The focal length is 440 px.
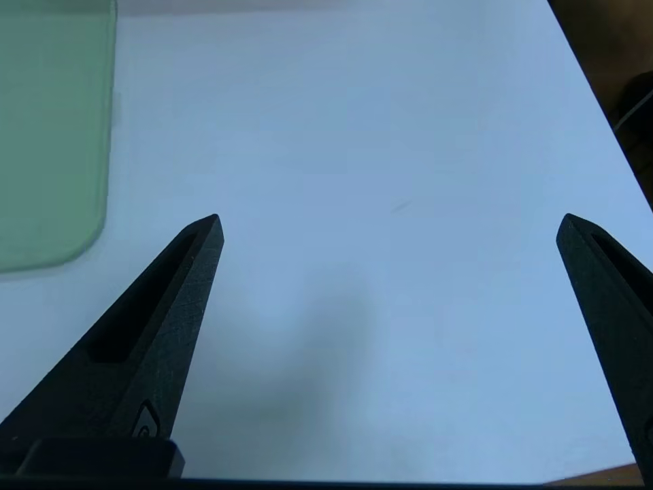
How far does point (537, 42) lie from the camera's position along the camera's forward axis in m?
0.405

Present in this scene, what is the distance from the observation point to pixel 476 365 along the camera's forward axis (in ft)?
0.903

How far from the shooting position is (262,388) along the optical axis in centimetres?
26.1

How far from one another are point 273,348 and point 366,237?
98mm

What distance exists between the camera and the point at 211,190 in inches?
12.36

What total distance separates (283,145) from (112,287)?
5.99 inches

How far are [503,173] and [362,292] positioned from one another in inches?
6.01

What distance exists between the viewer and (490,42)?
40.0 centimetres

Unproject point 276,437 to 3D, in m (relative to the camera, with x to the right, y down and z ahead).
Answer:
(-0.028, 0.109, 0.251)

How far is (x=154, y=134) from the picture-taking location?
33.0 cm

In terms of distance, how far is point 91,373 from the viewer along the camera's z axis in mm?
71

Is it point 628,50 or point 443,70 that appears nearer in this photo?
point 443,70

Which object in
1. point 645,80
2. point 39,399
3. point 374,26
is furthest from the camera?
point 645,80

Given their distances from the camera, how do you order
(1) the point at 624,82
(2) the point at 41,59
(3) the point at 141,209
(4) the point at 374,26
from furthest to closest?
(1) the point at 624,82, (4) the point at 374,26, (2) the point at 41,59, (3) the point at 141,209

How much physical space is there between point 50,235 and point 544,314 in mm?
329

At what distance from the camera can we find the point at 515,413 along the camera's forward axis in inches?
10.41

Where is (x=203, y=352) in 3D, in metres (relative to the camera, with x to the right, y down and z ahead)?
(-0.074, 0.064, 0.268)

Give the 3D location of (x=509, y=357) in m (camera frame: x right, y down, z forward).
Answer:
(0.119, 0.073, 0.279)

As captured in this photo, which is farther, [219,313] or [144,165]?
[144,165]

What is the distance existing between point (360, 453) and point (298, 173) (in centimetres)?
19.2

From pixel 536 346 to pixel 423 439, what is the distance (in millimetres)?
98

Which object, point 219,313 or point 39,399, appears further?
point 219,313

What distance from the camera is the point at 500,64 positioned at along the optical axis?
1.276 feet
